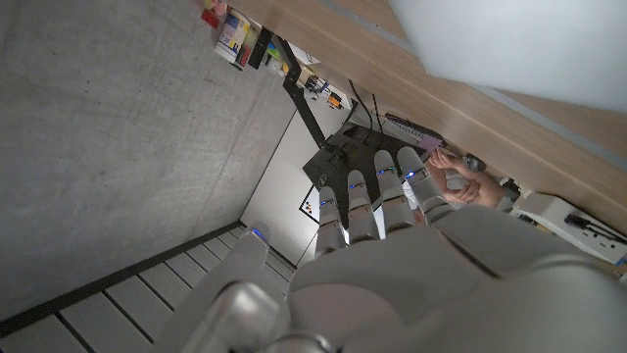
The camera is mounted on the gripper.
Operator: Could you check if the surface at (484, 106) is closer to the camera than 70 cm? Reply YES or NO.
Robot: YES
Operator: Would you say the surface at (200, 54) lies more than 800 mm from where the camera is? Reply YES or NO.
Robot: YES
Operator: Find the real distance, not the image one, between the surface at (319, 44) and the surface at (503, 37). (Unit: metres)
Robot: 0.347 m
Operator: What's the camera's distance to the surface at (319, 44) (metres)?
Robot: 0.442 m
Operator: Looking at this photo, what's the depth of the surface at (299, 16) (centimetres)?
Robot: 38.2 cm
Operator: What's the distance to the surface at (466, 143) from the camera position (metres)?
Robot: 0.442 m
